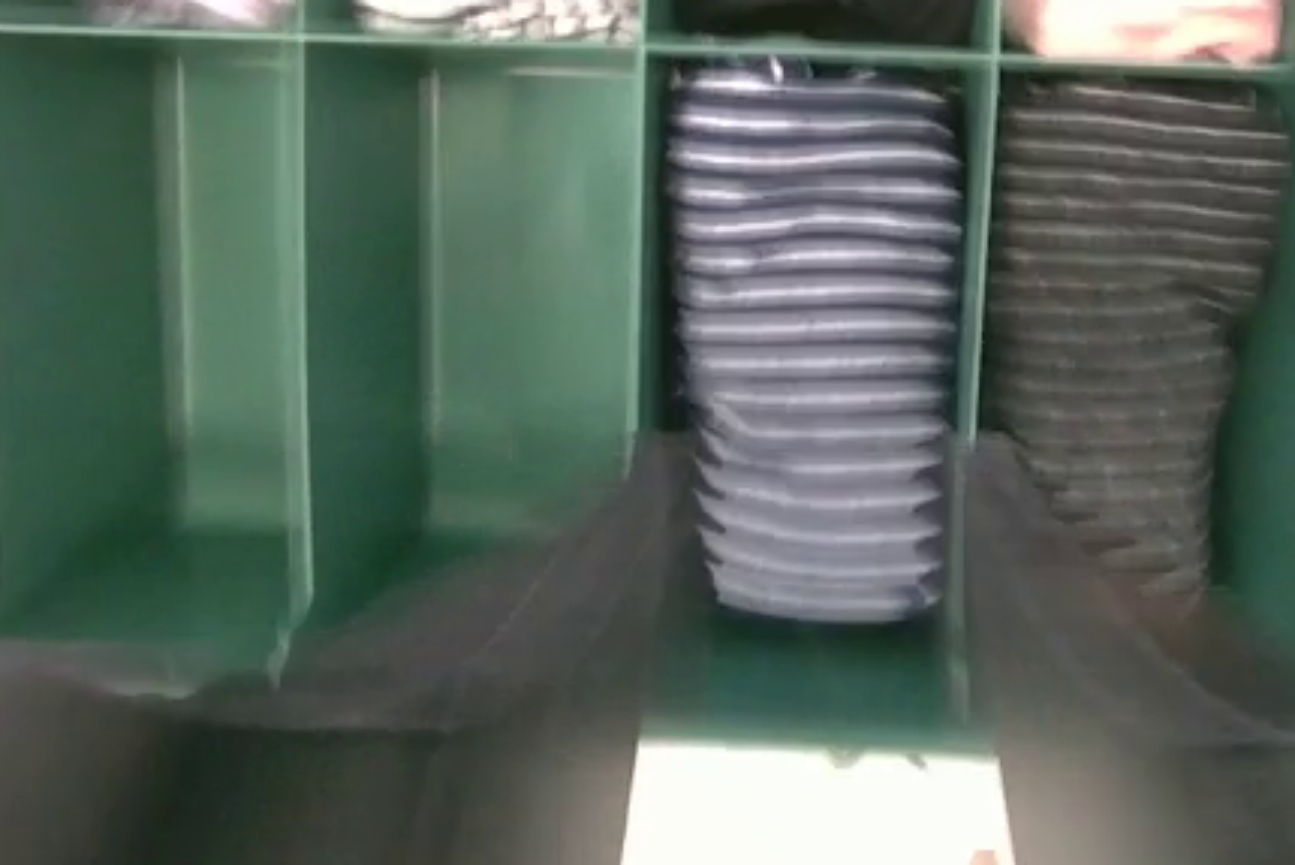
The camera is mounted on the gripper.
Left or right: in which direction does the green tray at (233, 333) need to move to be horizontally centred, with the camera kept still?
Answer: right
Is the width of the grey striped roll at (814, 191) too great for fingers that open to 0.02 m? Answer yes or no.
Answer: Yes.
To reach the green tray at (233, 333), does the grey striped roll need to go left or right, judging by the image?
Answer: left
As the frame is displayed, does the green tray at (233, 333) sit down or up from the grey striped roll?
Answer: down
